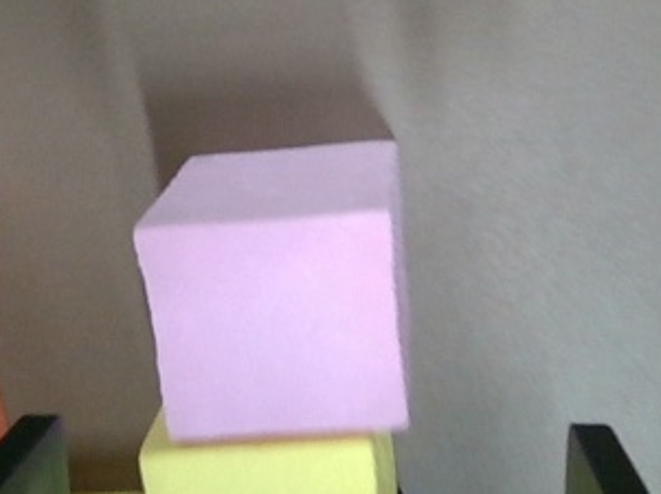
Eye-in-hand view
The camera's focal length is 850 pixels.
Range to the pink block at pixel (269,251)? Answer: 191mm
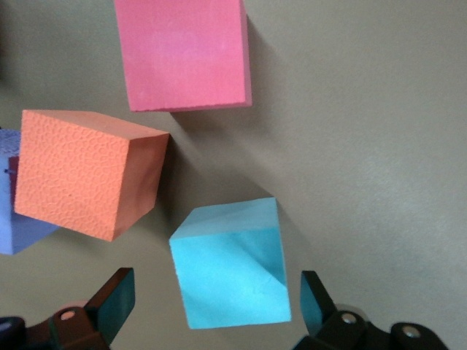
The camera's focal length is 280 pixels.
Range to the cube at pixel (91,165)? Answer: 148mm
